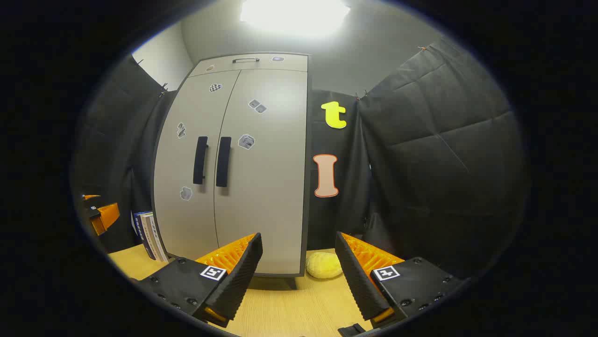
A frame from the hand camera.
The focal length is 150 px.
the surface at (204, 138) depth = 33.9 cm.
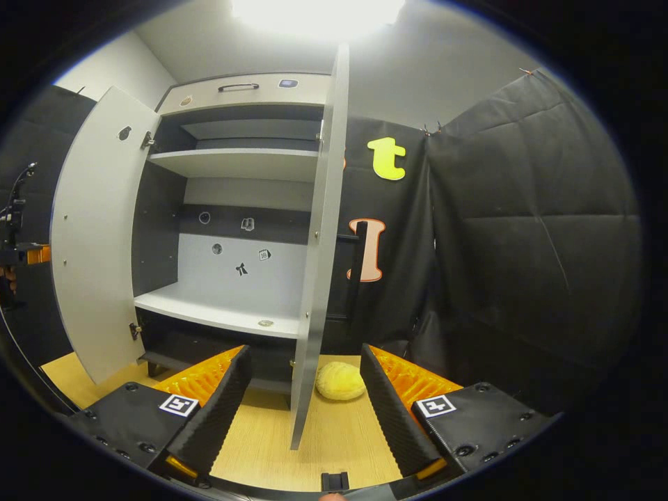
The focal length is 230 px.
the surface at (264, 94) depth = 39.0 cm.
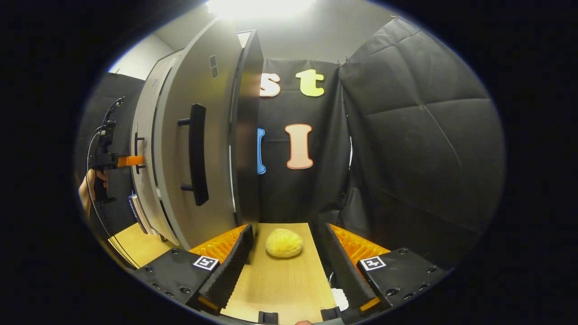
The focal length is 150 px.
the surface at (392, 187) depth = 49.5 cm.
